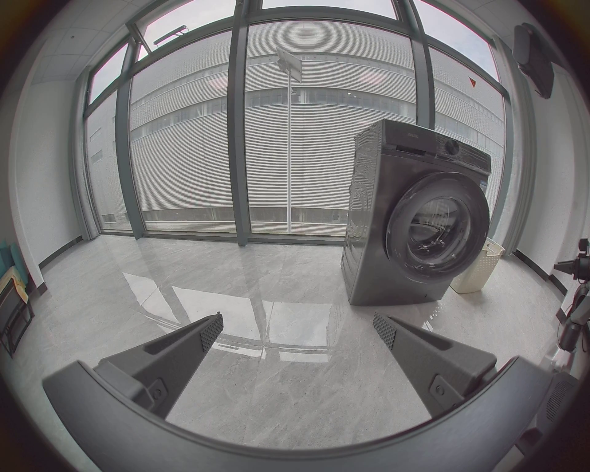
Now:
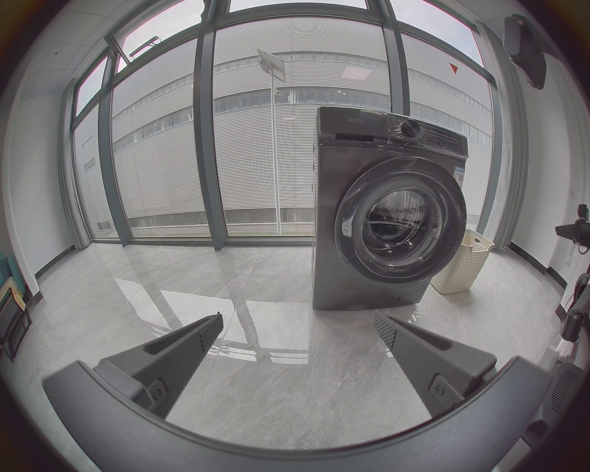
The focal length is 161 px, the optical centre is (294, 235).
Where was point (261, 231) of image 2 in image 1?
[287, 229]
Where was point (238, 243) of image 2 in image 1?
[263, 240]
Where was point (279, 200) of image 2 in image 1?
[307, 199]
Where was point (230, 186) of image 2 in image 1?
[258, 183]
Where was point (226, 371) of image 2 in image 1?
[274, 369]
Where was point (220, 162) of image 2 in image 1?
[245, 159]
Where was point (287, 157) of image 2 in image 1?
[318, 158]
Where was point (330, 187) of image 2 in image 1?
[386, 192]
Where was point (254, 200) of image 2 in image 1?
[282, 198]
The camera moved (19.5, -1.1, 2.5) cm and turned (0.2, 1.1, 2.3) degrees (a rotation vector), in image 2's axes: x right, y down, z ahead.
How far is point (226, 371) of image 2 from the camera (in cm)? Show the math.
Same point in image 1: (274, 369)
Lens distortion: too large to triangulate
Depth by eye ≈ 47.0 cm
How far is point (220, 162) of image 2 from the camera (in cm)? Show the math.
Same point in image 1: (245, 159)
Lens distortion: too large to triangulate
Depth by eye ≈ 118.3 cm
